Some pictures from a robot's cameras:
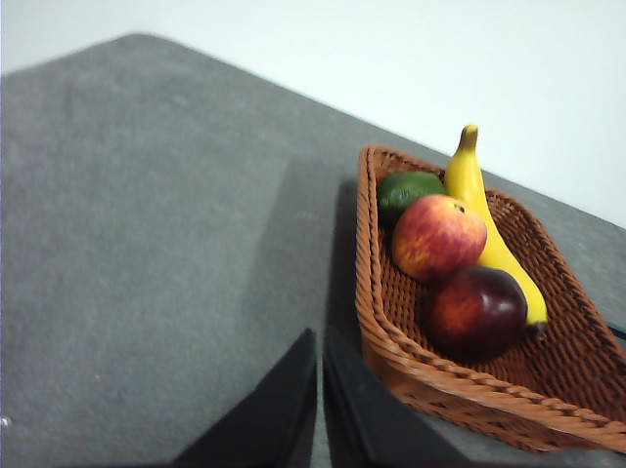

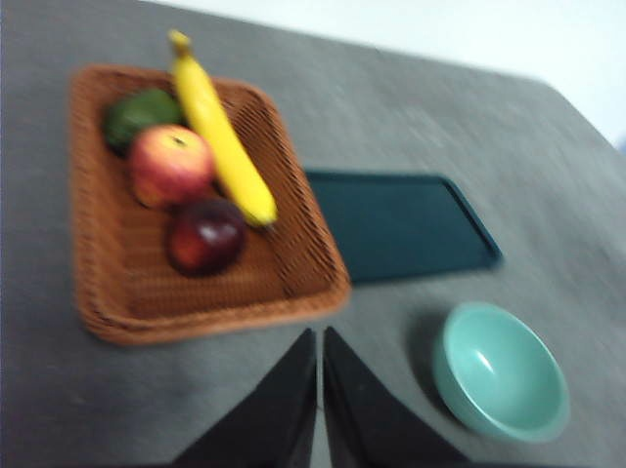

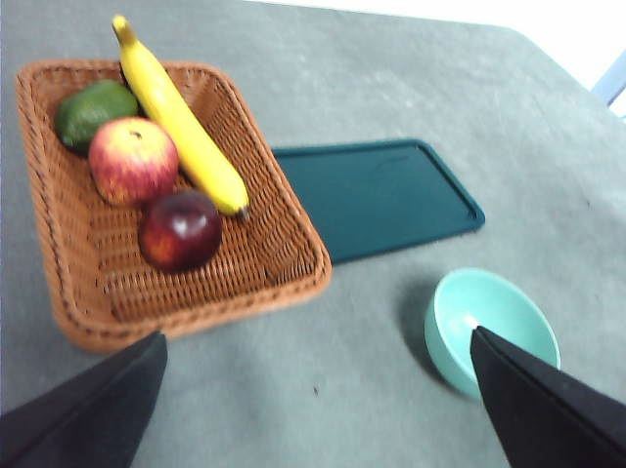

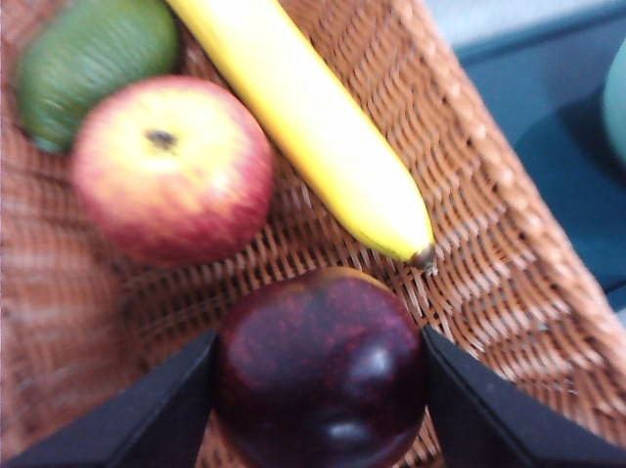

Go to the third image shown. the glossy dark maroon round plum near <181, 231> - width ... 2.4 in
